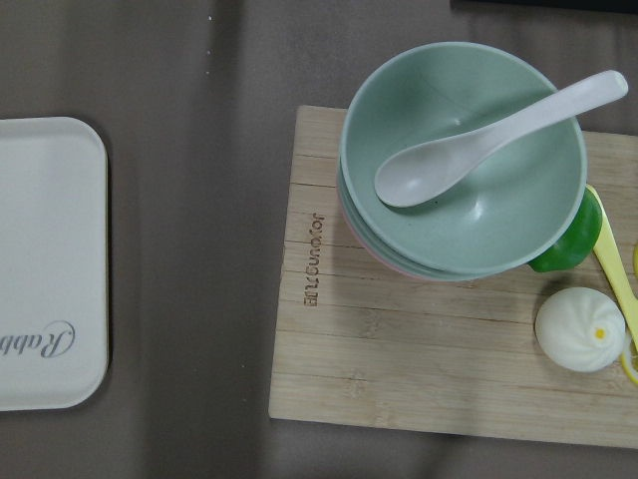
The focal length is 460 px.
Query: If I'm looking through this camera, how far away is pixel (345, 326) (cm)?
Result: The depth of pixel (345, 326) is 35 cm.
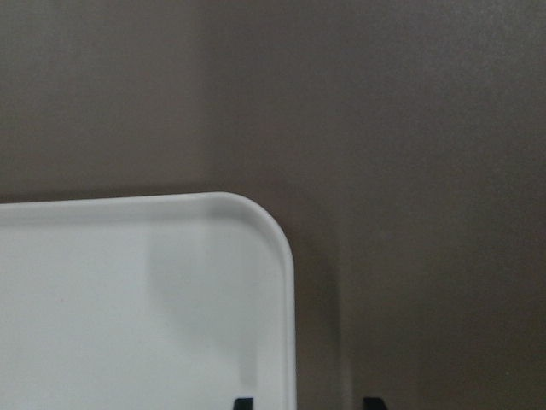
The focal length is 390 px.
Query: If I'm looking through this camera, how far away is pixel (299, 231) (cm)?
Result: The depth of pixel (299, 231) is 18 cm.
